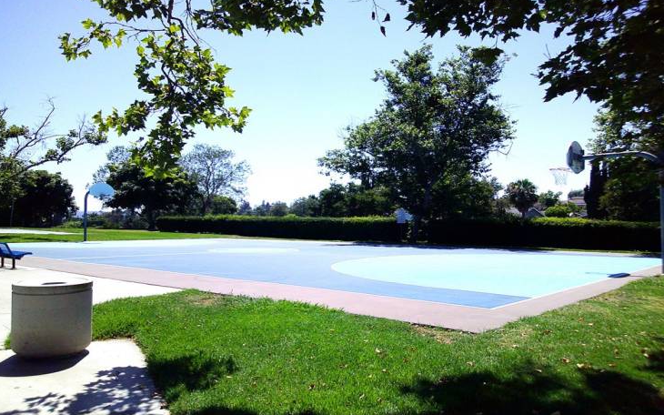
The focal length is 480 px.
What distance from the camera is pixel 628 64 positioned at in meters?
5.18

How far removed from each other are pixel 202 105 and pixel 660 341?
7146 mm

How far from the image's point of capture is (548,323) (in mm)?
7661

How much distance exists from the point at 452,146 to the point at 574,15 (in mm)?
33436

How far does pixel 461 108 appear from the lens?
39.1 metres

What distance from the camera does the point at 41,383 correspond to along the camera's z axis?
5168 mm

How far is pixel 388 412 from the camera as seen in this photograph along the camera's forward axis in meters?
4.22

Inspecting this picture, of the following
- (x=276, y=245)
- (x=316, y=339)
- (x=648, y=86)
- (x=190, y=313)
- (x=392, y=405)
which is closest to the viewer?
(x=392, y=405)

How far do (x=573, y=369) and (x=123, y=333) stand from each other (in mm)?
6257

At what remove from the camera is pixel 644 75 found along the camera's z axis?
530 cm

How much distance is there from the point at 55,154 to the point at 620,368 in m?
37.6

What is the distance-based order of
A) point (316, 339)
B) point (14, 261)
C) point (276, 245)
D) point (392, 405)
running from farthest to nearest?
1. point (276, 245)
2. point (14, 261)
3. point (316, 339)
4. point (392, 405)

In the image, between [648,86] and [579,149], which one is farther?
[579,149]

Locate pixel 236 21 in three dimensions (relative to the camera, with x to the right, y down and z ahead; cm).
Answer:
(-118, -229, 589)

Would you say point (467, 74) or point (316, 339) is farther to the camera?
point (467, 74)

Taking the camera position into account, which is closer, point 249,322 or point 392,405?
point 392,405

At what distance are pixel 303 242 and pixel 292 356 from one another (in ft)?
109

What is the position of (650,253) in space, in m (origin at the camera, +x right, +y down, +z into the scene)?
(18.65, 2.69, 28.10)

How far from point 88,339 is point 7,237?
31.0m

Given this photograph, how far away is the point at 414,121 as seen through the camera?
39.9 m

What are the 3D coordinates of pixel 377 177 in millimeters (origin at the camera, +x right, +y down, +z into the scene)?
(3916, -2647, 41671)

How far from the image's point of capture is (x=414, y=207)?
40.4 m

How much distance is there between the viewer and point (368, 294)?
11269mm
